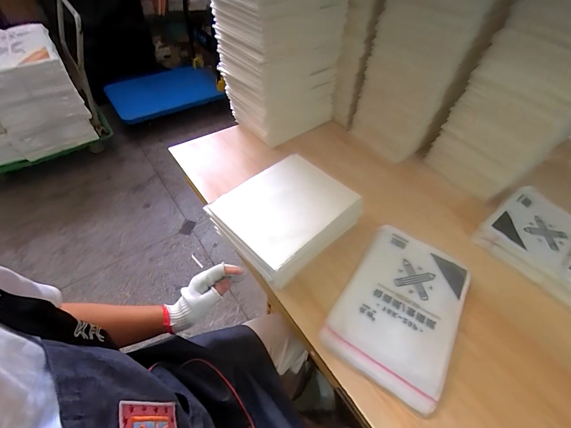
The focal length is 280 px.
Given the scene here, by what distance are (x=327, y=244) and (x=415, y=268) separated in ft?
0.650

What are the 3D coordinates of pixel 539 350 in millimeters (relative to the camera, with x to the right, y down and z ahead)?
(483, 259, 525)

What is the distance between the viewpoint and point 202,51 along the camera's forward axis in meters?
1.732

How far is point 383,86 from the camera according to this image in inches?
28.68

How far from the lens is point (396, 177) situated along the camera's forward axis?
0.835m

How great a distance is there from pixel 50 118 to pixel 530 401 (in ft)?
6.282

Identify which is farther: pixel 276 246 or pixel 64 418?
pixel 276 246

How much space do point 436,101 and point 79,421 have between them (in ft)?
2.738

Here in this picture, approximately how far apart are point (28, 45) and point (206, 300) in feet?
4.855

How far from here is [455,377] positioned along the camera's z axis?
47.7 cm

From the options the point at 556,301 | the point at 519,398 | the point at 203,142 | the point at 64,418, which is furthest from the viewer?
the point at 203,142

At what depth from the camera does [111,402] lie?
0.226m

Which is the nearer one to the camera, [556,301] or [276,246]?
[276,246]

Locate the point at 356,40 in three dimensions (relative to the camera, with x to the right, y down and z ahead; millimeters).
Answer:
(175, -427, 681)

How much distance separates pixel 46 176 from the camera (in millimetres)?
1457

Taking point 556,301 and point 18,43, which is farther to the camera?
point 18,43

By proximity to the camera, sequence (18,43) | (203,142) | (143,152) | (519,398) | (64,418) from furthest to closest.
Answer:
1. (143,152)
2. (18,43)
3. (203,142)
4. (519,398)
5. (64,418)

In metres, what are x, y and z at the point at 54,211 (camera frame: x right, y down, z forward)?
(-1.194, -0.011, 1.425)

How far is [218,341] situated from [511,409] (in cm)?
51.7

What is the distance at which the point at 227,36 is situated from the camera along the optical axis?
610mm

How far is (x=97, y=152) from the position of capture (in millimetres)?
1714

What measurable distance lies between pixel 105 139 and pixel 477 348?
2.017 metres

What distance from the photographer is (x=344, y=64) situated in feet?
2.446
